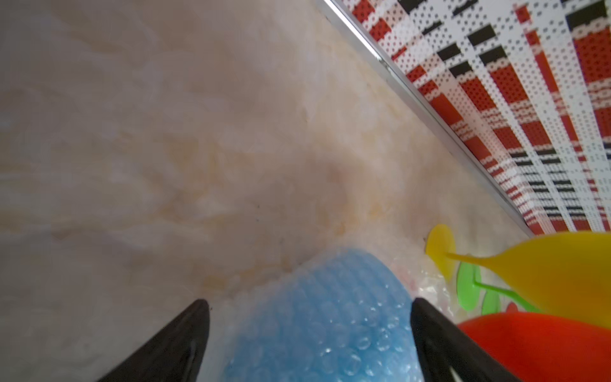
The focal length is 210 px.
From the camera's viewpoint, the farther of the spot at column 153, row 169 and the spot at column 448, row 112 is the spot at column 448, row 112.
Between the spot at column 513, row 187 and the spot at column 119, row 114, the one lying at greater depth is the spot at column 513, row 187.
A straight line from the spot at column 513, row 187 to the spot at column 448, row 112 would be 10.7 inches long.
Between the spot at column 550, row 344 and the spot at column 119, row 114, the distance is 10.8 inches.
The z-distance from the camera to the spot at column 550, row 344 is 4.9 inches.
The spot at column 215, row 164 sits 5.7 inches from the camera.
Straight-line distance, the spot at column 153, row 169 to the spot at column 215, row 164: 1.4 inches.
